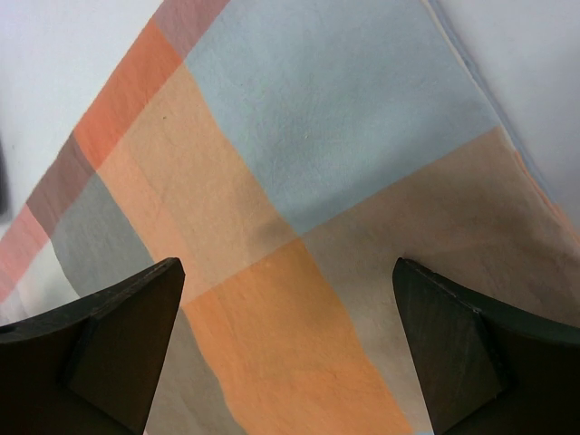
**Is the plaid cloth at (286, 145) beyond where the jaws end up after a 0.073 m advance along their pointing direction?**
no

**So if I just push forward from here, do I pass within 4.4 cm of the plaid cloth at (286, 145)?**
yes

